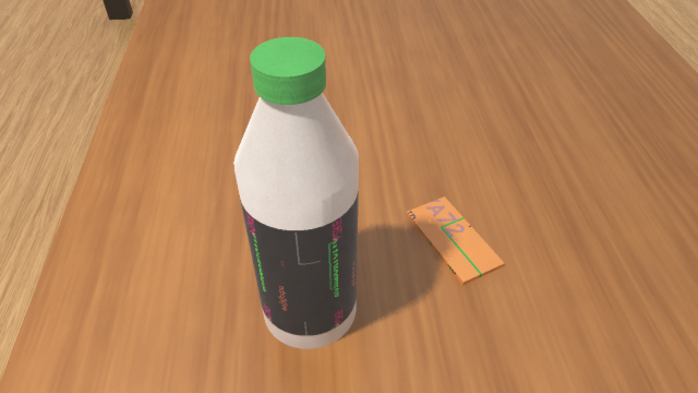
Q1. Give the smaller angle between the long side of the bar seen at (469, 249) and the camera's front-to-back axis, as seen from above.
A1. 27 degrees

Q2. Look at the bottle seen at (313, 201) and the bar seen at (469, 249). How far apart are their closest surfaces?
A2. 6.6 cm

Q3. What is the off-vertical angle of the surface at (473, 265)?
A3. 90 degrees

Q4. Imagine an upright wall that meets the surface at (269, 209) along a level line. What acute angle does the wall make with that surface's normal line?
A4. 90 degrees

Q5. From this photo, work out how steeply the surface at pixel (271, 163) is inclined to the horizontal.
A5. 66 degrees

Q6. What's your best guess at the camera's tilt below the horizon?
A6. 45 degrees

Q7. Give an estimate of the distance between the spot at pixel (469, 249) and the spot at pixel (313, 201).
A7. 17.1 cm

